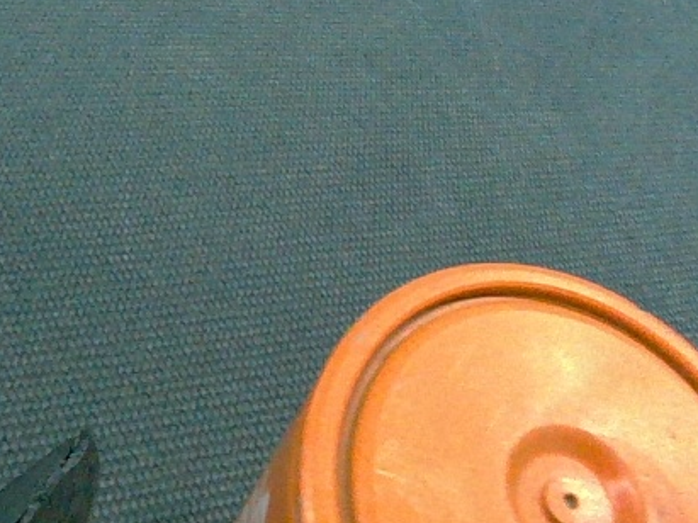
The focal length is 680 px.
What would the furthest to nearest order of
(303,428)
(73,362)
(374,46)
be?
(374,46)
(73,362)
(303,428)

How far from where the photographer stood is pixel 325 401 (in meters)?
0.06

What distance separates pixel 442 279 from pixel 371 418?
0.02 metres

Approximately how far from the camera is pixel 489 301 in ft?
0.23

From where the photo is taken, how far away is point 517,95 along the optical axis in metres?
0.23

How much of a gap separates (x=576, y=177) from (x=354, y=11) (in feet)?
0.30

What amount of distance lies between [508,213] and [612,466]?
5.33 inches

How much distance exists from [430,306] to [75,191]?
121 mm

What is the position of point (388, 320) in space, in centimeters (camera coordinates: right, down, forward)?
(0.4, 0.6, 6.4)

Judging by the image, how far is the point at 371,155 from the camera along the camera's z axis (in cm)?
19.3

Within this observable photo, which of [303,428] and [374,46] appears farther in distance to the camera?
[374,46]

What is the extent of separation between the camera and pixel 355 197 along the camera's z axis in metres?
0.18

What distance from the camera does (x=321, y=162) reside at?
0.19 metres

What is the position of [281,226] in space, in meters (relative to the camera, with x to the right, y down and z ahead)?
(-0.017, -0.009, 0.171)

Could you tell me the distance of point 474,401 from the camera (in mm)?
63

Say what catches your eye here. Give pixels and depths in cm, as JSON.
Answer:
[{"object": "orange cap", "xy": [529, 505], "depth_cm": 6.0}]

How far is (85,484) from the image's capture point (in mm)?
90

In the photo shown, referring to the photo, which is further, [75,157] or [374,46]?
[374,46]
